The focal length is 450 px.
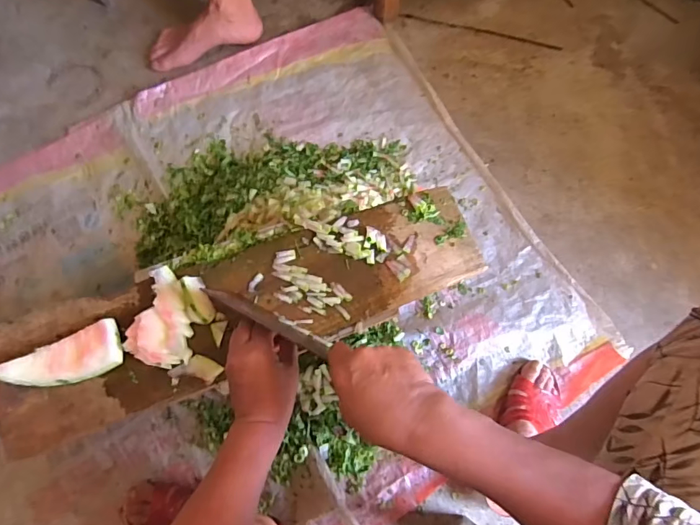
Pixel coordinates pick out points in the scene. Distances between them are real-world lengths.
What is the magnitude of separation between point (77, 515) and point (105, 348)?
34.8 cm

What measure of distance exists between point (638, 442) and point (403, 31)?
928mm

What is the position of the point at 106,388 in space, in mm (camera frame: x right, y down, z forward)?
(-283, 150, 526)

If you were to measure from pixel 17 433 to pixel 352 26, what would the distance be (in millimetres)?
940

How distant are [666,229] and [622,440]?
0.632 metres

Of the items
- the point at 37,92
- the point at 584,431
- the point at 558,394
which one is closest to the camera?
the point at 584,431

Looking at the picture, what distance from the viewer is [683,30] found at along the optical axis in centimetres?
104.2

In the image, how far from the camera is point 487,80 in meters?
0.948

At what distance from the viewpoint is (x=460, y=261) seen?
0.591m

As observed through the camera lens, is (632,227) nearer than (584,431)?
No

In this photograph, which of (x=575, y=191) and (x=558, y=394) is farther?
(x=575, y=191)

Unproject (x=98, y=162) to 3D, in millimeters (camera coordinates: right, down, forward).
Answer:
(-478, -189, 882)

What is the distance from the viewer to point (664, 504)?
28.4 cm

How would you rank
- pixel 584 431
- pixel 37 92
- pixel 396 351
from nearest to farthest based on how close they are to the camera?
pixel 396 351 → pixel 584 431 → pixel 37 92

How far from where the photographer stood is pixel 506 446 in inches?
12.68

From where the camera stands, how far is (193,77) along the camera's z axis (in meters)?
0.946

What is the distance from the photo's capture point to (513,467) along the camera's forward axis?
0.312 m

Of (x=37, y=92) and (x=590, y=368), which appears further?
(x=37, y=92)

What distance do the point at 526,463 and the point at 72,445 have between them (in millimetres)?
699

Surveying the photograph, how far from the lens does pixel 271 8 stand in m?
1.022

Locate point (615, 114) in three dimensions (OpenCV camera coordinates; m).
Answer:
(0.548, -0.301, 0.920)

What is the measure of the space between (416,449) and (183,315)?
337mm

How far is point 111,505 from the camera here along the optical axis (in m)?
0.678
